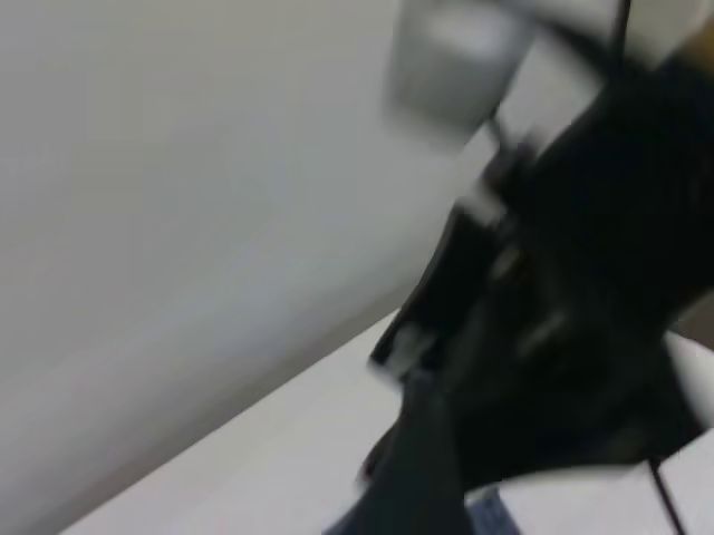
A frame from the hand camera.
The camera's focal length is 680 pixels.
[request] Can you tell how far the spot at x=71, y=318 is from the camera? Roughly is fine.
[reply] That's 56 centimeters.
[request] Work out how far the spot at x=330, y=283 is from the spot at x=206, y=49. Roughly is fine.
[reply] They're about 35 centimeters apart.
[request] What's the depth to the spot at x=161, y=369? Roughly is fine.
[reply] It's about 67 centimeters away.
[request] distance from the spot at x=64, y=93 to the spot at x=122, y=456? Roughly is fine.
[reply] Best guess: 38 centimeters.
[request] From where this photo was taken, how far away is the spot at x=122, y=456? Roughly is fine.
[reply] I'd say 69 centimeters.
